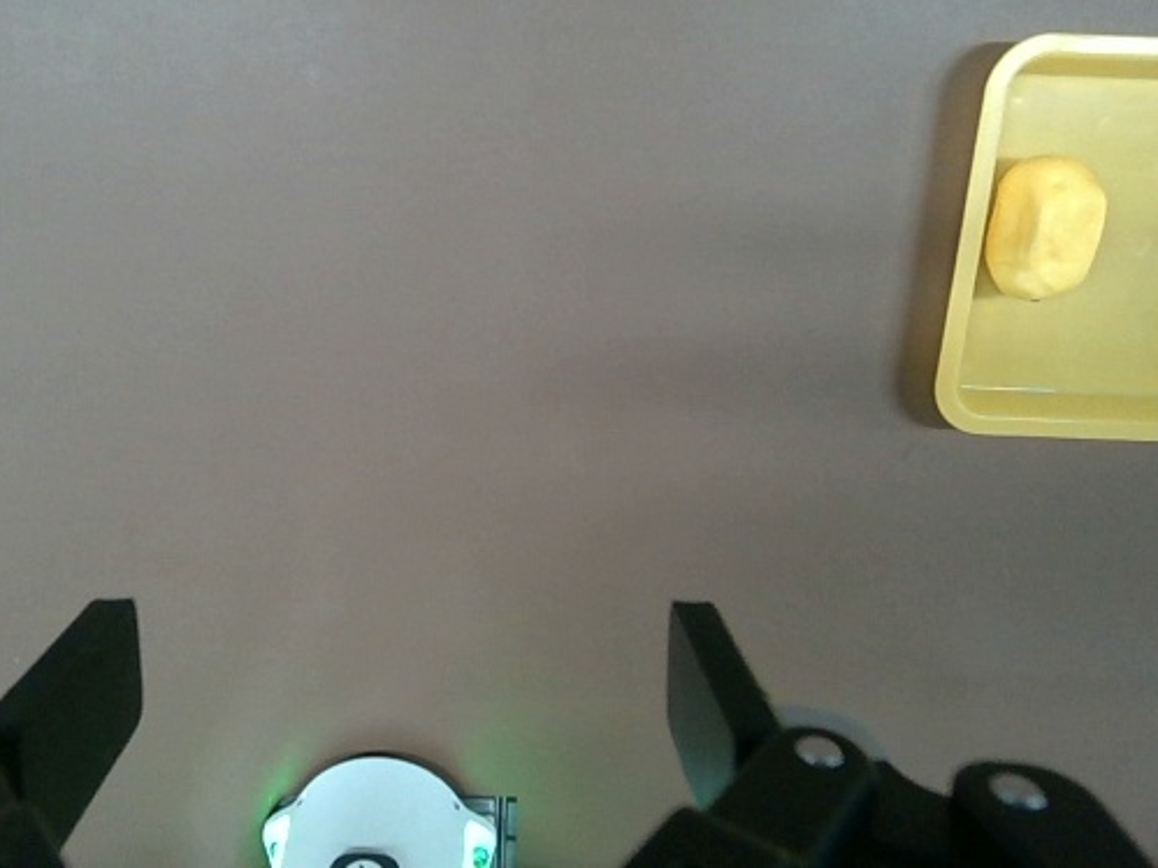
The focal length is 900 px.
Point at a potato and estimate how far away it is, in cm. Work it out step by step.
Location: (1045, 228)
Edges: (1030, 298), (1061, 157)
Apparent size = √((1061 − 1030)² + (298 − 157)²) = 144 px
Physical size ≈ 8.9 cm
Depth = focal length × physical size ÷ apparent size = 900 × 8.9 ÷ 144 = 55.6 cm
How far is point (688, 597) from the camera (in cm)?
65.5
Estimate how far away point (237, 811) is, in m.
0.715
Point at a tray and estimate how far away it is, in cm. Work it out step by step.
Location: (1091, 363)
Edges: (1066, 35), (1066, 435)
Apparent size = 435 − 35 = 400 px
Physical size ≈ 25.8 cm
Depth = focal length × physical size ÷ apparent size = 900 × 25.8 ÷ 400 = 58.0 cm
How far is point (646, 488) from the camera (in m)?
0.638
